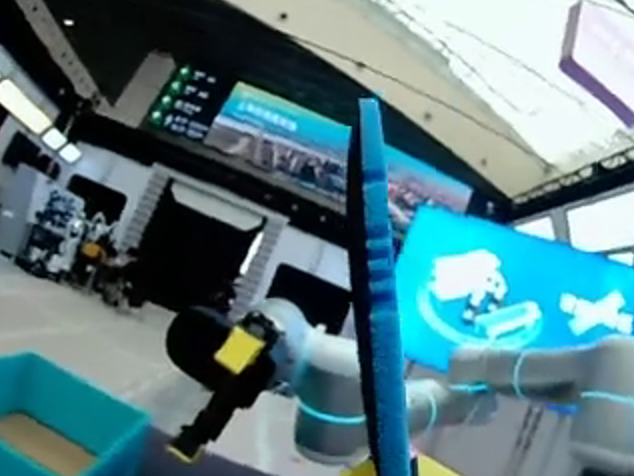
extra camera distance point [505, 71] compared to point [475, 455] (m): 1.01
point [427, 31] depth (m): 4.93
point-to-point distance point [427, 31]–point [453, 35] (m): 0.37
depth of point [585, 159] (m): 5.05
